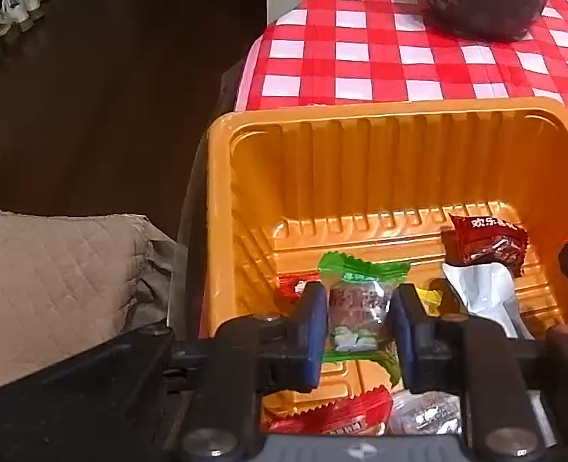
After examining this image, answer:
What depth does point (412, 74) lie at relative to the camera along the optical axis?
403 mm

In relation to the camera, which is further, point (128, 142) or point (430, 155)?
point (128, 142)

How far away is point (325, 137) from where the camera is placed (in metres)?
0.28

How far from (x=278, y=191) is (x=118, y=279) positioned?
1.482 feet

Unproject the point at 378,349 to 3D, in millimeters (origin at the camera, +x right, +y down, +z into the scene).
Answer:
(26, 34, 141)

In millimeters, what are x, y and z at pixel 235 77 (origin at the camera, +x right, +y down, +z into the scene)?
(-43, -130, 427)

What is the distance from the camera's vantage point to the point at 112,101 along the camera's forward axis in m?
1.54

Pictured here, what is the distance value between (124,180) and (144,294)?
68.5cm

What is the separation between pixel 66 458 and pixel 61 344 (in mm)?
629

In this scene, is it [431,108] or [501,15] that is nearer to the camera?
[431,108]

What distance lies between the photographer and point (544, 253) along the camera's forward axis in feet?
0.94

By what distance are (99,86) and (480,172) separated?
155.1 centimetres

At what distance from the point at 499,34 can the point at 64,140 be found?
1.34 metres

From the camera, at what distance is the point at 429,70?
40.6 centimetres

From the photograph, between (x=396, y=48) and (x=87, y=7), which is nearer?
(x=396, y=48)

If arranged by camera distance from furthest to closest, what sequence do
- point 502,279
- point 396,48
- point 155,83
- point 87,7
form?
point 87,7, point 155,83, point 396,48, point 502,279

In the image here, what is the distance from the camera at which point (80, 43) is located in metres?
1.77

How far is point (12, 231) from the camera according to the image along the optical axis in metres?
0.73

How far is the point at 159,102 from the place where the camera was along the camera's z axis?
1.52 metres

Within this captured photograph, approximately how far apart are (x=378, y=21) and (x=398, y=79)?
0.10 m

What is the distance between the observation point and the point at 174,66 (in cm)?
164.0

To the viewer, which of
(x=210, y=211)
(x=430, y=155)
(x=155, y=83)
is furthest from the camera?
(x=155, y=83)

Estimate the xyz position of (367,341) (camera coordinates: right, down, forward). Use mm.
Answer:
(23, 31, 141)
